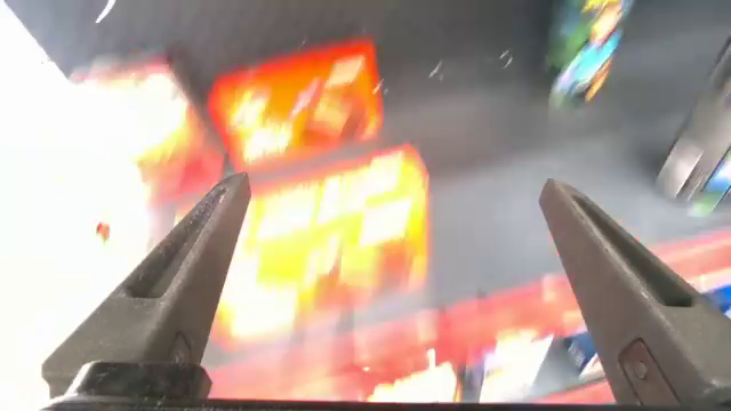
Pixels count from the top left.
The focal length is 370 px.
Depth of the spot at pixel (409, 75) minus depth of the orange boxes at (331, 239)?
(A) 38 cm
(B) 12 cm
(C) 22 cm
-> (C)
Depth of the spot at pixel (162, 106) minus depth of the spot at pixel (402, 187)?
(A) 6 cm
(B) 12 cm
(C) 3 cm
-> (B)
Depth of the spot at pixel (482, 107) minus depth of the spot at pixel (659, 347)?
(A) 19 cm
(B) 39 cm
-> (B)
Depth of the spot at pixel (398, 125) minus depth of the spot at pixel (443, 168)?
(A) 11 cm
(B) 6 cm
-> (B)
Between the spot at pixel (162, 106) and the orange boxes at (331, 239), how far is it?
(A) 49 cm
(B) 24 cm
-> (B)
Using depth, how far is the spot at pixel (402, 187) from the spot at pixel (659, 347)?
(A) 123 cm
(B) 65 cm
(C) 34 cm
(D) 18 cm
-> (D)
